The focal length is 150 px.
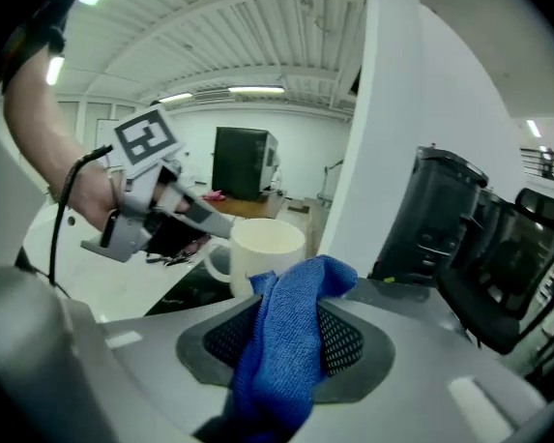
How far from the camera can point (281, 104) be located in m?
3.154

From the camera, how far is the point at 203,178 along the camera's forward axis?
456.6 centimetres

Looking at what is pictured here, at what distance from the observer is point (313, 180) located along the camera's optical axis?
387.2 cm

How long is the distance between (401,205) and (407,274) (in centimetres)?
43.6

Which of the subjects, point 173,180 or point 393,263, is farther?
point 393,263

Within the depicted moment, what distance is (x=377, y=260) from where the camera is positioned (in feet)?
2.690

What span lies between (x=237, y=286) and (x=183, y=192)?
12.7 centimetres

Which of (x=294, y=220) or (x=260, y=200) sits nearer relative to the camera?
(x=260, y=200)

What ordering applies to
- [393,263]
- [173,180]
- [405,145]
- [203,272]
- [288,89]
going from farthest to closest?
[288,89]
[393,263]
[405,145]
[203,272]
[173,180]

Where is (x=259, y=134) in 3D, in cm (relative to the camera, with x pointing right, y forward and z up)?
(-11.6, 85.1, 54.9)

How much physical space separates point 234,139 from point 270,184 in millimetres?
519

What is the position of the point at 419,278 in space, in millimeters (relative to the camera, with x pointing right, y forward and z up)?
(904, 654, -363)

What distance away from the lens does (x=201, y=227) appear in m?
0.165

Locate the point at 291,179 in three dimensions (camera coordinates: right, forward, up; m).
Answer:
(0.397, 3.983, 1.182)

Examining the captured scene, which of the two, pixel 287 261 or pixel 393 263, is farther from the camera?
pixel 393 263

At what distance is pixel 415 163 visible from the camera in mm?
612

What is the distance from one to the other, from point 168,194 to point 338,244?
23.94 inches

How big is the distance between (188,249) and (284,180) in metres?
4.040

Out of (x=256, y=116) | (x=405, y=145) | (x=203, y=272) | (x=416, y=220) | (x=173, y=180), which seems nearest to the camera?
(x=173, y=180)

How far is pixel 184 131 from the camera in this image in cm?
410.2

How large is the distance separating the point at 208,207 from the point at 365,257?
0.667 metres

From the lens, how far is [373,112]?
38.8 cm

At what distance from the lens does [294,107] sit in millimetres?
3110
